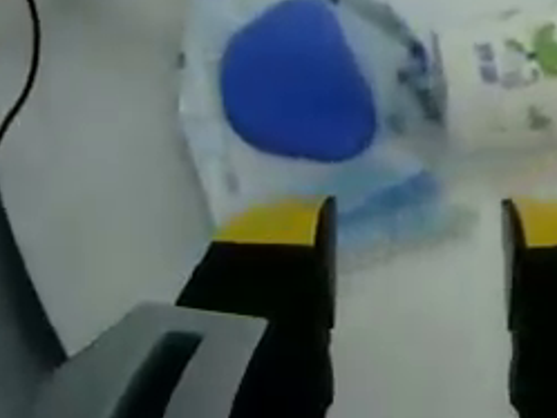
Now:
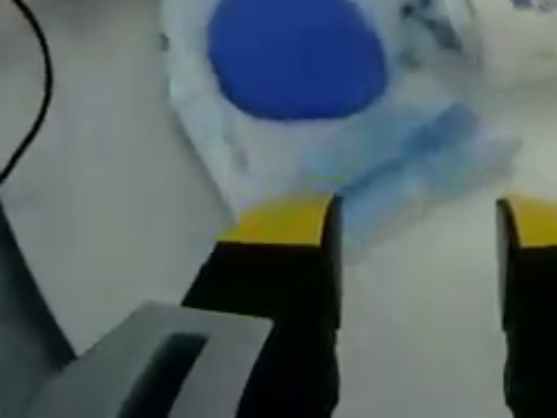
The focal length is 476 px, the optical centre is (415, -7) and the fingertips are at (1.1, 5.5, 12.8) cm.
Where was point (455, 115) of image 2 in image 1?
[422, 179]
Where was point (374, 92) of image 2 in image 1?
[362, 144]
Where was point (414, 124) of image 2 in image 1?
[387, 182]
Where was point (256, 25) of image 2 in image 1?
[268, 63]
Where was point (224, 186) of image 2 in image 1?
[214, 205]
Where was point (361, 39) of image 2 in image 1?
[358, 94]
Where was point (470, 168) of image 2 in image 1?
[429, 228]
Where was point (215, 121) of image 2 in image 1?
[216, 144]
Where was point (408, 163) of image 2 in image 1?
[377, 215]
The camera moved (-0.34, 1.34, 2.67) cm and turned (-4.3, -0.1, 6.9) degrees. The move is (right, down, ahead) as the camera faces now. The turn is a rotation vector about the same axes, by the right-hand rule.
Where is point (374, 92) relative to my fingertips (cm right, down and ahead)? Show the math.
In image 1: (362, 144)
Lens distortion: too large to triangulate
Depth ≈ 18.8 cm
Right of the camera = (x − centre x) × depth ÷ focal length = (374 − 415) × 18.8 ÷ 476 = -1.6 cm
Down from the camera = (y − centre y) × depth ÷ focal length = (92 − (-7)) × 18.8 ÷ 476 = 3.9 cm
Offset = (right, down, depth) − fingertips = (-1.6, 3.9, 18.8) − (1.1, 5.5, 12.8) = (-2.7, -1.6, 6.0) cm
Between the fingers? no
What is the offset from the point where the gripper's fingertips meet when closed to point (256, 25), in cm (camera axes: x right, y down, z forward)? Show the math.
In image 1: (268, 63)
Lens distortion: too large to triangulate
Depth ≈ 22.0 cm
Right of the camera ≈ -7.7 cm
Down from the camera ≈ 1.6 cm
Offset = (right, down, depth) − fingertips = (-7.7, 1.6, 22.0) − (1.1, 5.5, 12.8) = (-8.8, -3.9, 9.2) cm
Between the fingers? no
